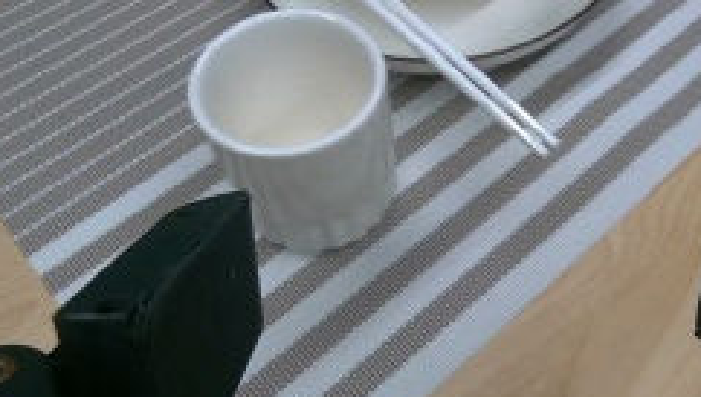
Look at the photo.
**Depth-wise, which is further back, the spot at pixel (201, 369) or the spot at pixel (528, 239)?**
The spot at pixel (528, 239).

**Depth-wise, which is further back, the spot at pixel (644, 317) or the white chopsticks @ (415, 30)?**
The white chopsticks @ (415, 30).

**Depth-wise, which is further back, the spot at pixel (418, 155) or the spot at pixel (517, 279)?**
The spot at pixel (418, 155).

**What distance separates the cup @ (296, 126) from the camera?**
25.8 centimeters.

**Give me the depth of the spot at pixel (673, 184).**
25.1 centimeters.

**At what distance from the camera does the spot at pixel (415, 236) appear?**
25.4 centimeters.

